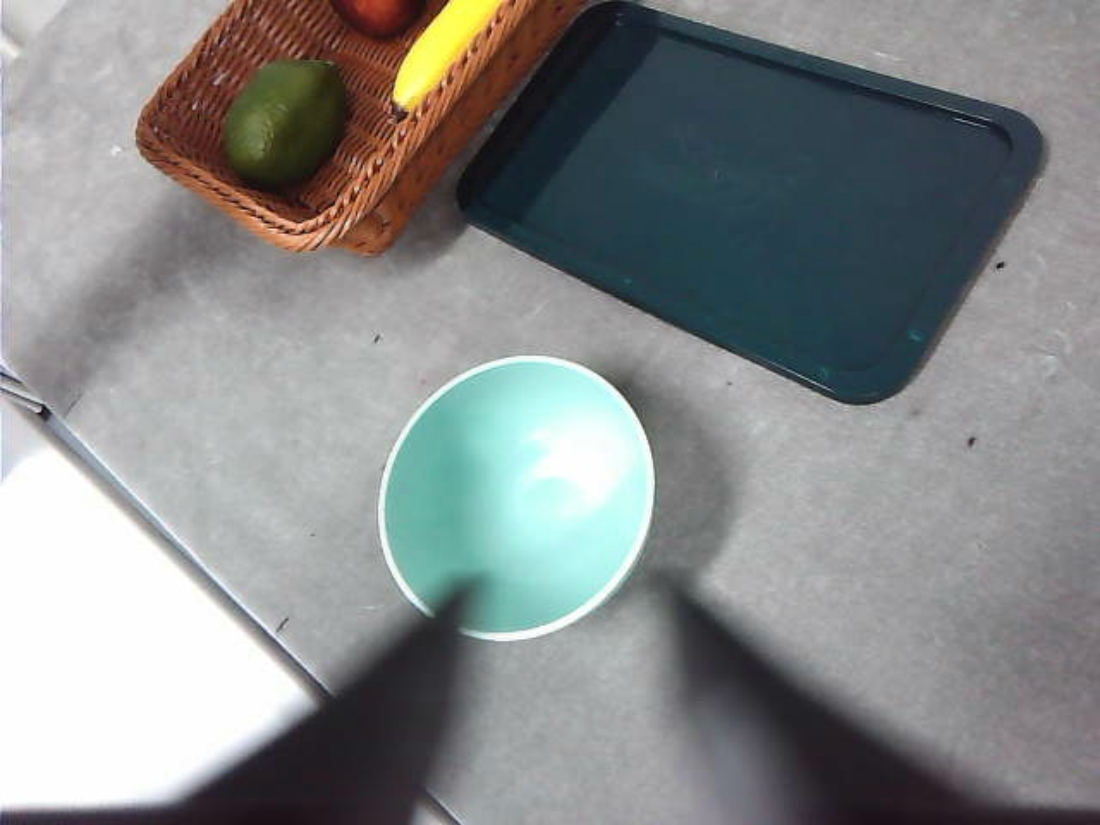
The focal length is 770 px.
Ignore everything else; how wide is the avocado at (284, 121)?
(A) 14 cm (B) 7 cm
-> B
